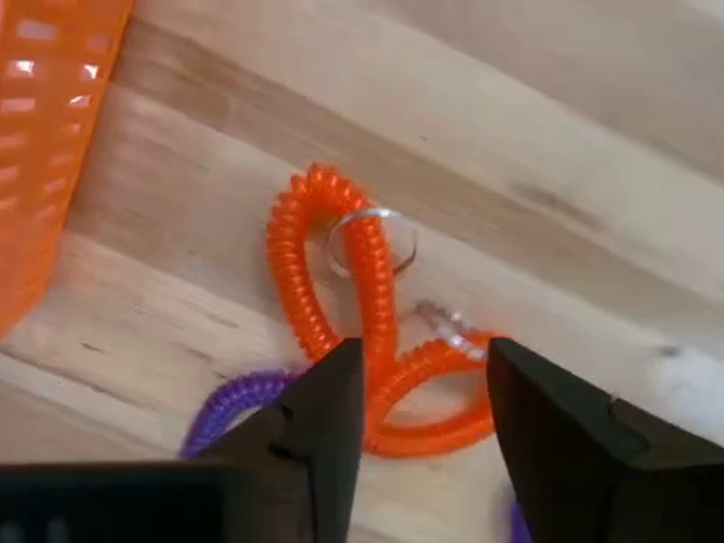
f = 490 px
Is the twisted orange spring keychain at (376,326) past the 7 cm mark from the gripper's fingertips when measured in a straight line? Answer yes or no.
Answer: no
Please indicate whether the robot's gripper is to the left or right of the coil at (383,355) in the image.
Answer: right
